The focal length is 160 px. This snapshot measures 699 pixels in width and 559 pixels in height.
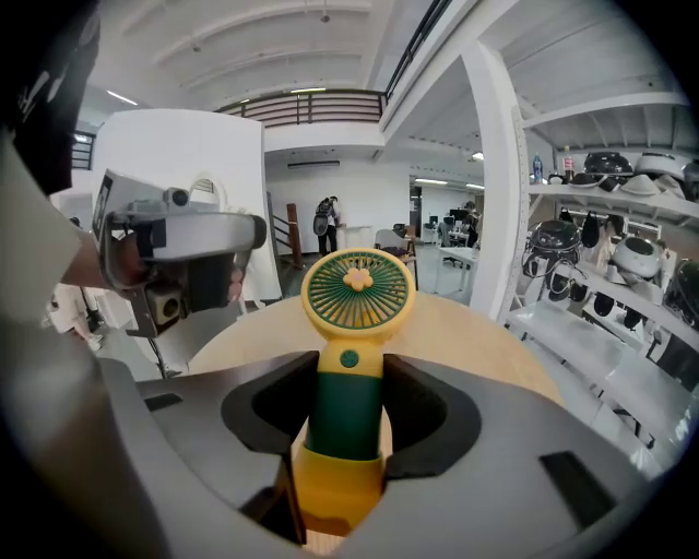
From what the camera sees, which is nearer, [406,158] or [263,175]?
[263,175]

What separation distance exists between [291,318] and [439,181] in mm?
5633

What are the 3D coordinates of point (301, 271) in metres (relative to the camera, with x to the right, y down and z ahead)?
(-0.983, -0.071, 3.292)

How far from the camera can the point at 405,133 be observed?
7.160 feet

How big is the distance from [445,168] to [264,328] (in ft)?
19.215

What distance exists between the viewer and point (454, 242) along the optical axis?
4121 mm

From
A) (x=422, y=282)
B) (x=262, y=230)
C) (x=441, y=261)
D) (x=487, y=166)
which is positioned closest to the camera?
(x=262, y=230)

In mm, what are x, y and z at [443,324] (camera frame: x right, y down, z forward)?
(187, 100, 299)

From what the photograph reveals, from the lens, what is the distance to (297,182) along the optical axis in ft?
12.148

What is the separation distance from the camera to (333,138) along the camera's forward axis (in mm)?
2521

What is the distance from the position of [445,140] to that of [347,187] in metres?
2.426

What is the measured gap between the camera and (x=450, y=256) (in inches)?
80.08

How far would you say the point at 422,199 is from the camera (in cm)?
466.4

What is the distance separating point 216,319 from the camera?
527mm

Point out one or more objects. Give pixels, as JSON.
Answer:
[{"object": "green handle", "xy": [347, 406]}]

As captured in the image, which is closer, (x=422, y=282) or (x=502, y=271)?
(x=502, y=271)

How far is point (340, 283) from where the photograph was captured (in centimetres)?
10.7

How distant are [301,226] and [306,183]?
107.4 centimetres
